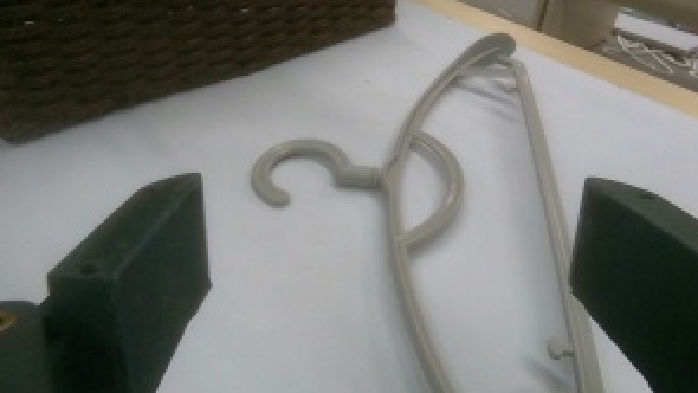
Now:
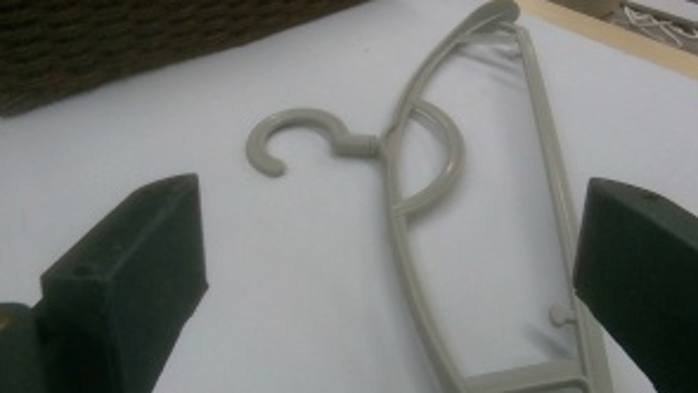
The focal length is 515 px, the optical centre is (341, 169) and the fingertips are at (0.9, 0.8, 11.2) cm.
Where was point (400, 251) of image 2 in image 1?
[402, 281]
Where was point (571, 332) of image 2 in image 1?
[569, 364]
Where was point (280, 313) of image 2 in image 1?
[284, 342]
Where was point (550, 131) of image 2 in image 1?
[546, 165]
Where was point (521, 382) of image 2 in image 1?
out of view
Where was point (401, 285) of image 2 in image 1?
[403, 315]
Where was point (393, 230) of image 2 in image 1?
[396, 261]
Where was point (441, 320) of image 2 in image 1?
[442, 351]
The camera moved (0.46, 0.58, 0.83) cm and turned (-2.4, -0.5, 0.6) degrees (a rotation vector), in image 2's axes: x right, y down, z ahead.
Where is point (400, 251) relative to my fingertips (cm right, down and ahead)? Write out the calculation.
Match in image 1: (402, 281)
Lens distortion: small
Corrected for the turn = (402, 281) rotated by (2.4, 0.5, -0.6) degrees = (407, 258)
Parallax in x = 407 - 400 = 7 px, too small to triangulate
Depth ≈ 25.1 cm
Right of the camera = (x - centre x) × depth / focal length = (400 - 341) × 25.1 / 515 = 2.9 cm
Down from the camera = (y - centre y) × depth / focal length = (251 - 169) × 25.1 / 515 = 4.0 cm
From the fingertips = (right, down, depth) - fingertips = (2.9, 4.0, 25.1) - (0.9, 0.8, 11.2) = (2.0, 3.2, 13.9) cm
Would the fingertips close on that exact spot? no
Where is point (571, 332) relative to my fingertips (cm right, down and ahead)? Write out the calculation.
Match in image 1: (569, 364)
Lens distortion: small
Corrected for the turn = (569, 364) rotated by (2.4, 0.5, -0.6) degrees = (573, 338)
Parallax in y = 338 - 332 = 6 px, too small to triangulate
Depth ≈ 23.0 cm
Right of the camera = (x - centre x) × depth / focal length = (571 - 341) × 23.0 / 515 = 10.3 cm
Down from the camera = (y - centre y) × depth / focal length = (332 - 169) × 23.0 / 515 = 7.3 cm
From the fingertips = (right, down, depth) - fingertips = (10.3, 7.3, 23.0) - (0.9, 0.8, 11.2) = (9.4, 6.5, 11.8) cm
Would the fingertips close on that exact spot? no
